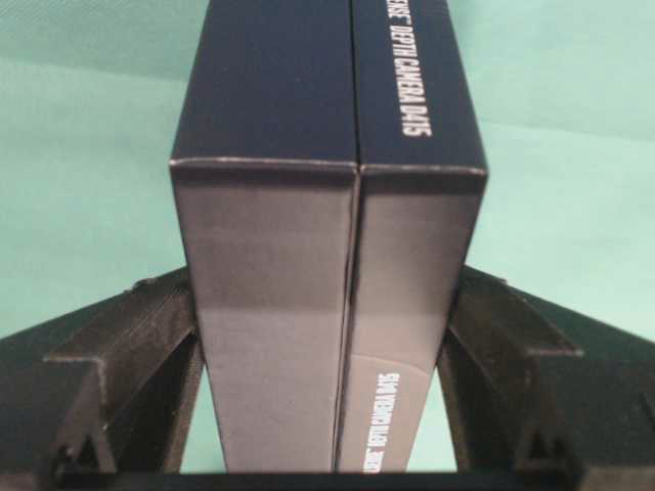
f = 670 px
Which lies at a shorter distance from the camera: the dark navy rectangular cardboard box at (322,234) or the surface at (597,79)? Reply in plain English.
The dark navy rectangular cardboard box at (322,234) is closer to the camera.
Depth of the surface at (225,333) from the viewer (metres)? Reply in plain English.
Looks like 0.123 m.
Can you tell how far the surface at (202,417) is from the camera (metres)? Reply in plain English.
0.324 m.
